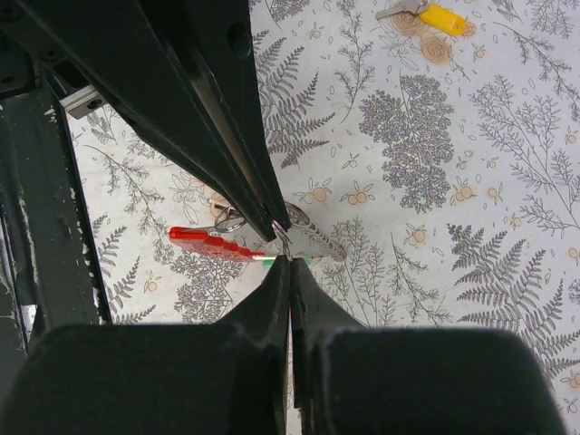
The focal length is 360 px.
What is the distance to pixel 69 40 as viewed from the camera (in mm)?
76

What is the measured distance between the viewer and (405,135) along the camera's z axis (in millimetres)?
320

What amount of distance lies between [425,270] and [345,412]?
295 millimetres

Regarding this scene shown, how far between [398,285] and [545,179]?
0.168 meters

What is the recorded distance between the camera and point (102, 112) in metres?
0.313

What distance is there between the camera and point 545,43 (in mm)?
340

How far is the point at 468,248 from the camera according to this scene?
0.307 m

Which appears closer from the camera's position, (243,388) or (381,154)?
(243,388)

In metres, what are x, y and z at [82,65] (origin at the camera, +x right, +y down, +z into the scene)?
(-0.049, -0.036, 0.082)

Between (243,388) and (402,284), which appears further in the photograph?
(402,284)

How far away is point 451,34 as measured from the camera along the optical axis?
337 millimetres

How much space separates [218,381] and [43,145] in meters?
0.356

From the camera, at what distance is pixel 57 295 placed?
0.945ft

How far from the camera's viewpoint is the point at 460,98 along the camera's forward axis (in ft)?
1.076

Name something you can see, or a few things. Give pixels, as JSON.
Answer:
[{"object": "keyring", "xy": [215, 243]}]

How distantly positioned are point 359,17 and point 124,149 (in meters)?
0.251

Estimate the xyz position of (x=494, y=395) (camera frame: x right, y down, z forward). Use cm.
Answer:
(1.7, 1.5, 3.0)

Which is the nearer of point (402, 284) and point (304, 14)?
point (402, 284)
